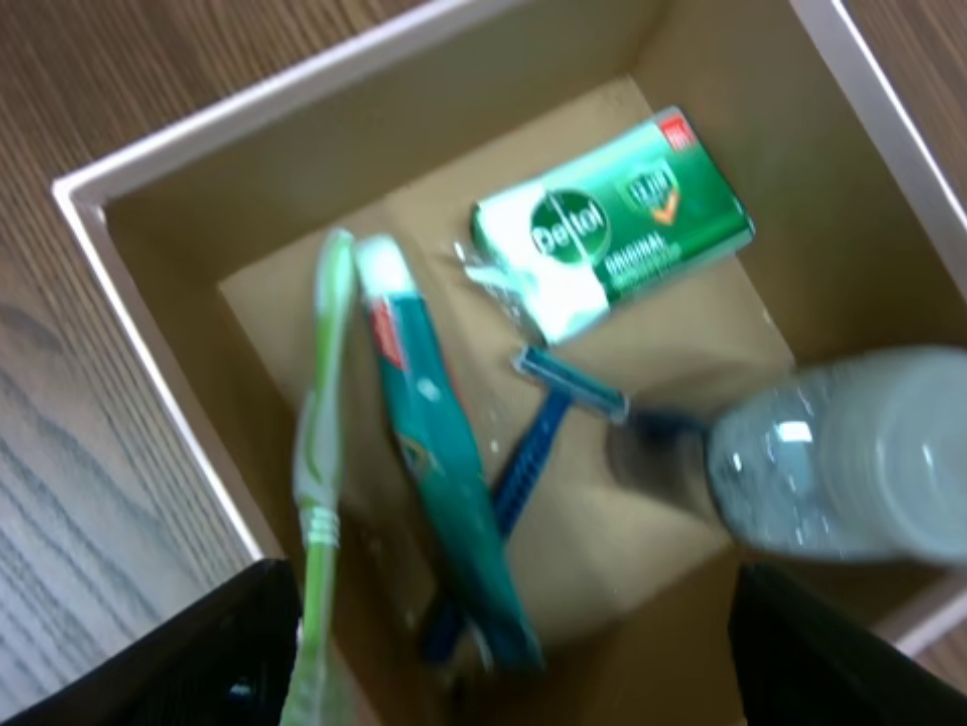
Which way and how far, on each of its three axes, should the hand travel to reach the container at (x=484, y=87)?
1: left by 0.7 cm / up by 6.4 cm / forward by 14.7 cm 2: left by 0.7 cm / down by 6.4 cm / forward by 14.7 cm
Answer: 1
